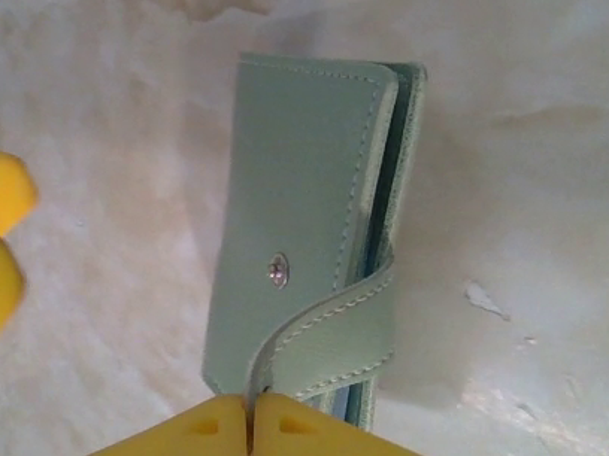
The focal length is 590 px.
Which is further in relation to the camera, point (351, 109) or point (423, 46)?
point (423, 46)

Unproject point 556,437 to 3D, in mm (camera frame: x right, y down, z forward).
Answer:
(60, 50, 149)

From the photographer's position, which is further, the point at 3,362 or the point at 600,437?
the point at 3,362

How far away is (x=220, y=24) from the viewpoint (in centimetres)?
19.3

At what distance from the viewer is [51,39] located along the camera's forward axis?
25.3cm

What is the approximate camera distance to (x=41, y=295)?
0.937ft

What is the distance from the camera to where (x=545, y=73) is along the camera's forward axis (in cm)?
13.8

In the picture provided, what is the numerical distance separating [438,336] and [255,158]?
6.8 centimetres

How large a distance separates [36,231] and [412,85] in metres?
0.23

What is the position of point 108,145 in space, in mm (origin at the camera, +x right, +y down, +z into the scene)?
(-82, -35, 238)

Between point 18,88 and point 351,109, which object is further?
point 18,88

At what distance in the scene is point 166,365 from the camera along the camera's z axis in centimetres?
23.2

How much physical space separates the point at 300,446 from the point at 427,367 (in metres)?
0.10

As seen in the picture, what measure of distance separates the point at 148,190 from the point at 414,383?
0.402ft

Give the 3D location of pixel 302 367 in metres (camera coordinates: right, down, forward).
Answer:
(-0.001, 0.025, 0.108)

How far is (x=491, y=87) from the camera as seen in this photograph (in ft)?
0.48

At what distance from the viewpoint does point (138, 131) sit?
225 mm

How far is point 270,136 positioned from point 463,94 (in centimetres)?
4.9

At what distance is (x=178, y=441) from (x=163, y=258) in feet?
0.52

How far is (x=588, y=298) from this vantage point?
140 mm

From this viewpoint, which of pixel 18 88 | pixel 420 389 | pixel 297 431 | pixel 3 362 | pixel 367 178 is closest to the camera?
pixel 297 431

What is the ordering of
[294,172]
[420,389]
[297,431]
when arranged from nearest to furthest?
[297,431] → [294,172] → [420,389]

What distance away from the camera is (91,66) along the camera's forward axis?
23.8cm
